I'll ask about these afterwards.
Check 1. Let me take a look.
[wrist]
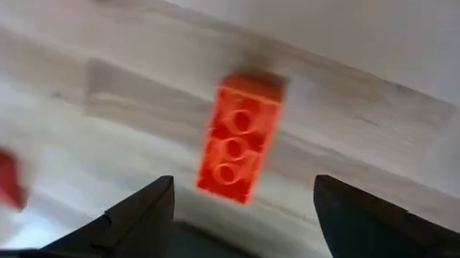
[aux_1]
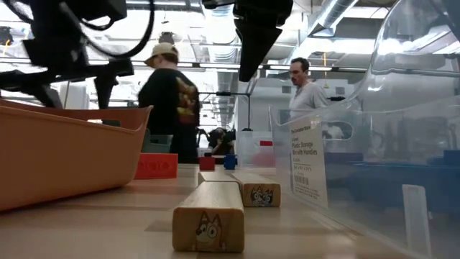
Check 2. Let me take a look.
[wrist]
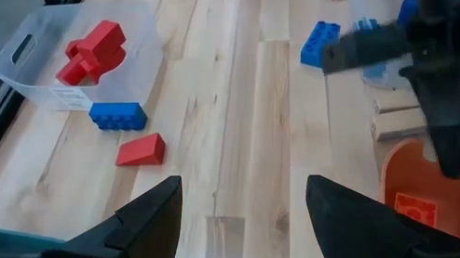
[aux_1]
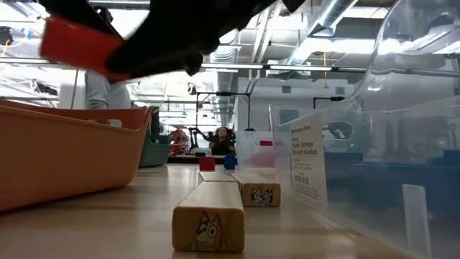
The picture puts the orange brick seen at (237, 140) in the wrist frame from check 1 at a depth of 148 mm.
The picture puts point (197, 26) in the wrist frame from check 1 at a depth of 158 mm.
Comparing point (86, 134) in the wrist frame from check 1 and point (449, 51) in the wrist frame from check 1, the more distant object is point (86, 134) in the wrist frame from check 1.
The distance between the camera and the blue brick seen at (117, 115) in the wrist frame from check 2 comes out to 366 mm.
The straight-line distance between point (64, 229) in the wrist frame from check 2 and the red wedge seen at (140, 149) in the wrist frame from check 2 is 122 mm.
